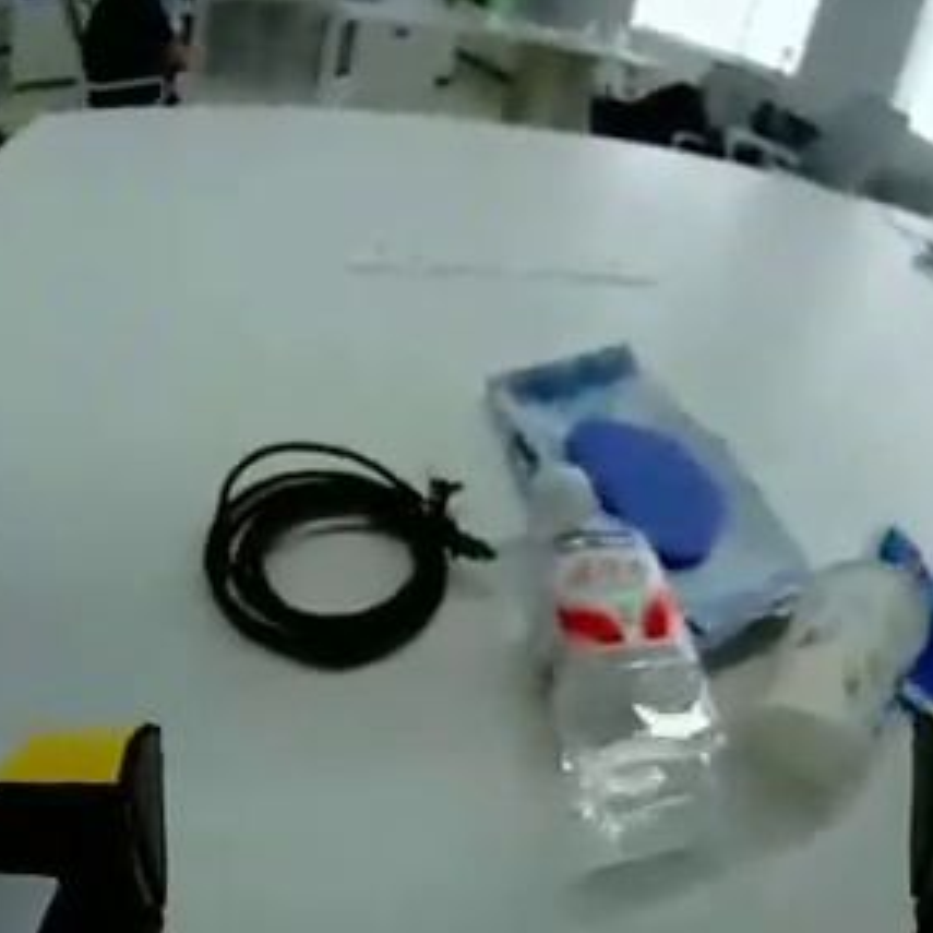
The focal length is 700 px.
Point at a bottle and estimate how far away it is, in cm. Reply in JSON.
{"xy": [640, 738], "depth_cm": 22.0}
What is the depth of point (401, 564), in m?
0.313
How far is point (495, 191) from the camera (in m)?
0.774
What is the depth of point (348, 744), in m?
0.237
